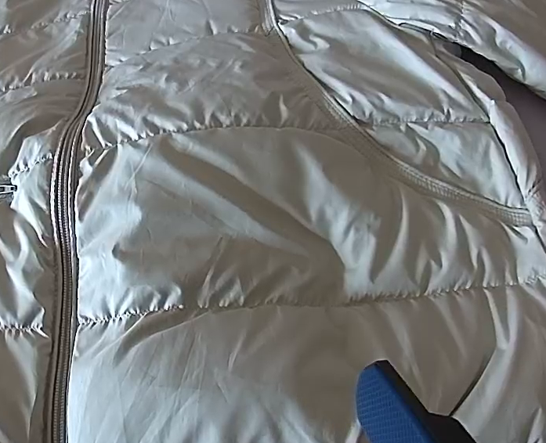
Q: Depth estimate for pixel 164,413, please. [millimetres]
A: 221 mm
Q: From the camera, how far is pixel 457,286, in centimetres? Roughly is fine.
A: 25 cm
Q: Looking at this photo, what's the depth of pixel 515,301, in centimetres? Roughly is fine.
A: 24 cm
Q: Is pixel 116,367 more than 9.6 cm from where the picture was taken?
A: yes
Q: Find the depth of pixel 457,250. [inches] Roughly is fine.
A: 11 in
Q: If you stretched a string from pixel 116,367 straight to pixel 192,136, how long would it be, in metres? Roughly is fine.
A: 0.15 m
